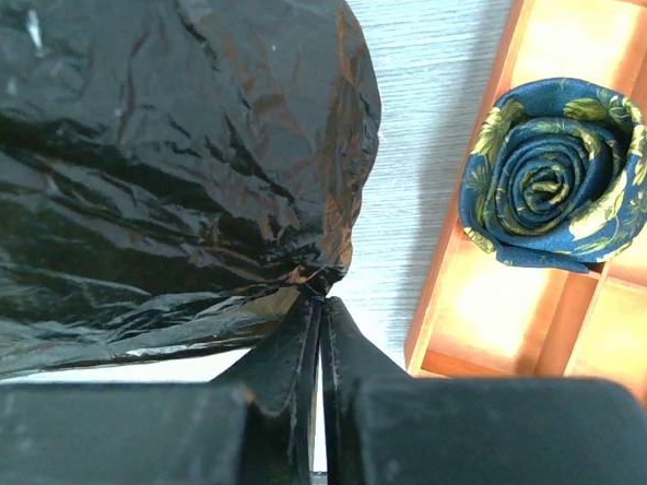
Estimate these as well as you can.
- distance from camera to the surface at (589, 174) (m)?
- 0.235 meters.
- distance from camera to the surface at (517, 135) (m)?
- 0.274 meters.
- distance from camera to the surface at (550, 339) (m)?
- 0.308 meters.
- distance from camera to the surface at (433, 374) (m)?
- 0.288 meters.
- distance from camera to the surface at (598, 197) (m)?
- 0.235 meters.
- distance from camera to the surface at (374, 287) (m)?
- 0.330 meters.
